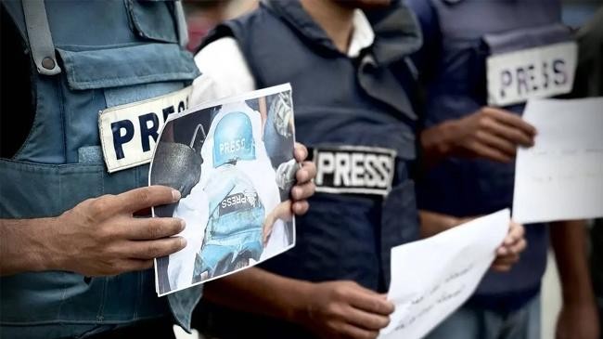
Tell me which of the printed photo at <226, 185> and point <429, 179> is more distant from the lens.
Point <429, 179> is the farther one.
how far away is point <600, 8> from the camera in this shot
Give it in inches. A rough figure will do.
About 92 inches.
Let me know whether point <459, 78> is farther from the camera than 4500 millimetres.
no
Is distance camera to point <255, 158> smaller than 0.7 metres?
no
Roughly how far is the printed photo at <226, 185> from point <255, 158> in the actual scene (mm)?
They're about 76 millimetres apart.
